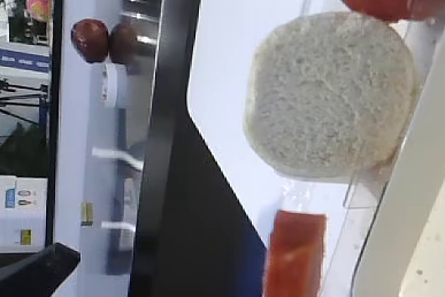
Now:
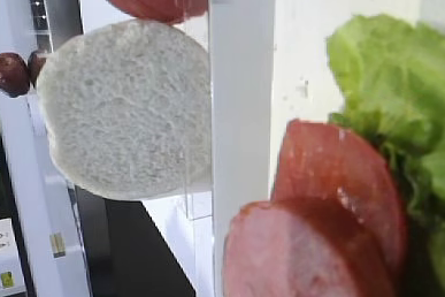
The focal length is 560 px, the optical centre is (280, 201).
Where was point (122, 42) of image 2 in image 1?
[342, 29]
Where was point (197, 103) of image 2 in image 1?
[385, 100]
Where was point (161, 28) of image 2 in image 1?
[380, 24]
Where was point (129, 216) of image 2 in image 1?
[187, 200]
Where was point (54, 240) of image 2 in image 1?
[85, 208]
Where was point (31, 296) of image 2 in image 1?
hidden
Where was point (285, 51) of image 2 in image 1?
out of view
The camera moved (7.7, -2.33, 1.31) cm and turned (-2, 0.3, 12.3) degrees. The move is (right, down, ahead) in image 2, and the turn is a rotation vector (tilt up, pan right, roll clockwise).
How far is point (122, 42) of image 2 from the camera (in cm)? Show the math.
Same point in image 1: (342, 29)
Lens distortion: small
With the camera's turn undone = (342, 29) rotated by (2, -0.3, -12.3) degrees = (299, -2)
Disparity in x = 299 - 122 = 177 px
Pixels from centre = 299 - 280 = 19 px
Depth = (focal length * move right - pixels from centre * move ahead) / disparity = (560 * 7.7 - 19 * 1.31) / 177 = (4312 - 24.89) / 177 = 4287.11 / 177 = 24.2 cm
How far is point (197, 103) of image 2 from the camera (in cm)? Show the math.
Same point in image 1: (385, 100)
Lens distortion: small
With the camera's turn undone = (385, 100) rotated by (2, -0.3, -12.3) degrees = (357, 60)
Disparity in x = 357 - 197 = 160 px
Pixels from centre = 357 - 280 = 77 px
Depth = (focal length * move right - pixels from centre * move ahead) / disparity = (560 * 7.7 - 77 * 1.31) / 160 = (4312 - 100.87) / 160 = 4211.13 / 160 = 26.3 cm
